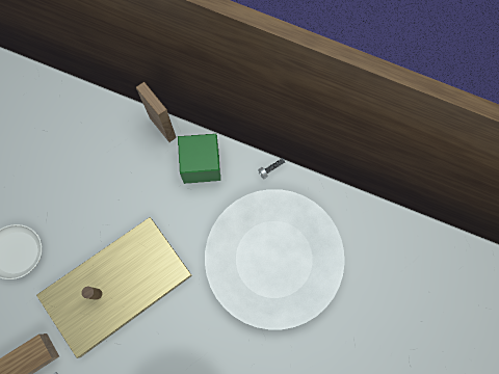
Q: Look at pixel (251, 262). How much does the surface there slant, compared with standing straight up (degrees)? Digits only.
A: 90
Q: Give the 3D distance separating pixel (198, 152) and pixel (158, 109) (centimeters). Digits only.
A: 7.0
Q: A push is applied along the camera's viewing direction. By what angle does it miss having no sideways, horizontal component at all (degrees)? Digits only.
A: 15
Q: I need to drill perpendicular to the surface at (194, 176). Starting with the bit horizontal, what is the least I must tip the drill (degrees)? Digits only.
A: 2
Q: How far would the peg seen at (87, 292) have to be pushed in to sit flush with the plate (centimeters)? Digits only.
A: 3.6
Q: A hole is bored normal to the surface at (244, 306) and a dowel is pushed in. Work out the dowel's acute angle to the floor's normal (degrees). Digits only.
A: 29
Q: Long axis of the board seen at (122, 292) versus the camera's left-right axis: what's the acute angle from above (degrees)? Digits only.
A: 36
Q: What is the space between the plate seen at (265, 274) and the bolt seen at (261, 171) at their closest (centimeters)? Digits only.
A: 2.2
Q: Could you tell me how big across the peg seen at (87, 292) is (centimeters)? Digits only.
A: 1.3
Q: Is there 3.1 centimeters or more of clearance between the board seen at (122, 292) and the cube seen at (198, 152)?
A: yes
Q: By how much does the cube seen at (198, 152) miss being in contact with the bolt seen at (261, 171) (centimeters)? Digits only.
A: 4.8
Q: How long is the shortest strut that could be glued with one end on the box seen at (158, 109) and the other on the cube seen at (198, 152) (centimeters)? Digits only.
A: 1.7
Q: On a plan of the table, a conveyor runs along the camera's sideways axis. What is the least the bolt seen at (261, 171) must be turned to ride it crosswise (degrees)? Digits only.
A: 53
